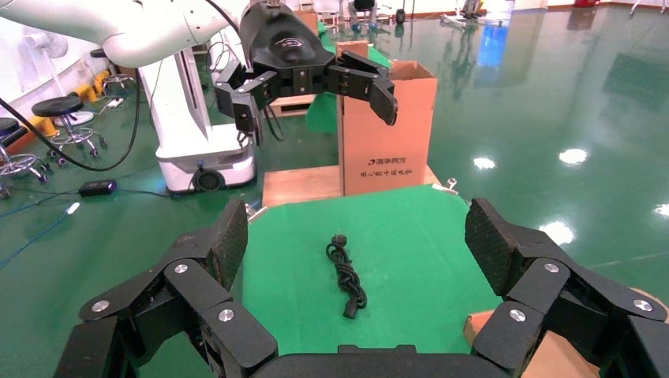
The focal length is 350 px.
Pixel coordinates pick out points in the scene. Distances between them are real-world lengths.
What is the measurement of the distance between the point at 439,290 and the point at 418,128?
3.381ft

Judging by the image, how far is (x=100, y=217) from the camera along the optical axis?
2.14m

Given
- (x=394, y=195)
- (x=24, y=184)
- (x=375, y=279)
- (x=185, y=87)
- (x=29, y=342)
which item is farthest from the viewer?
(x=24, y=184)

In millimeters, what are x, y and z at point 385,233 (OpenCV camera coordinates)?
(118, 99, 838)

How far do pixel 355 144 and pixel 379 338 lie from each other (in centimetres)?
111.6

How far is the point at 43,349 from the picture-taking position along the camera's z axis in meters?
1.40

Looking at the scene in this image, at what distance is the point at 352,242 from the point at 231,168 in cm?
166.3

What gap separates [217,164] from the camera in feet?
7.40

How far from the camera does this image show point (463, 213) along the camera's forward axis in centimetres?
88.7

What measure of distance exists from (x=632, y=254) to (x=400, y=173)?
1.06 meters

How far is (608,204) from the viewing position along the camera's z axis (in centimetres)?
177.3

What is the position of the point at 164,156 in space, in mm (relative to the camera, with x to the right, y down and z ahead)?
(-1070, -227, 2127)

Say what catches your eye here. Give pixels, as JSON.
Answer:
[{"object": "tall cardboard carton", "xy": [386, 130]}, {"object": "power cord", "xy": [348, 276]}]

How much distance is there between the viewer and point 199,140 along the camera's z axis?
2.23 m

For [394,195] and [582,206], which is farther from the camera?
[582,206]

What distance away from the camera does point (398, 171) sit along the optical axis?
1.72 meters

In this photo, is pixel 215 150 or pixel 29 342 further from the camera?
pixel 215 150

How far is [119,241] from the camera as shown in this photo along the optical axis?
6.366 feet
